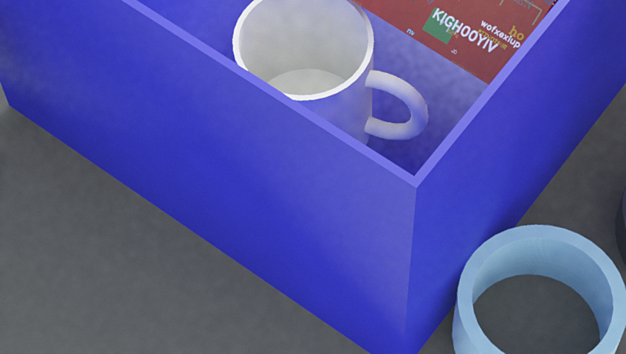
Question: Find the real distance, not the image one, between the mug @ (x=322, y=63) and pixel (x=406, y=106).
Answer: Around 5.8 cm.

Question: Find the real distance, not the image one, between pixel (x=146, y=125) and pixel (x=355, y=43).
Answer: Around 14.7 cm.

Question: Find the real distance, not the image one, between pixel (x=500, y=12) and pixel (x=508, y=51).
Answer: Around 2.2 cm.

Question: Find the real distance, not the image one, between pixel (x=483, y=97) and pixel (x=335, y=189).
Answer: Around 8.5 cm.

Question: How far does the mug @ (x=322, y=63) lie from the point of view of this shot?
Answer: Around 91.0 cm.

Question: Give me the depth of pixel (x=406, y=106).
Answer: Around 90.8 cm.

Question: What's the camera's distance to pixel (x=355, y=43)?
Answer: Around 86.6 cm.

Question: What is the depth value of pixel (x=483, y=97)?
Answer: Around 65.5 cm.

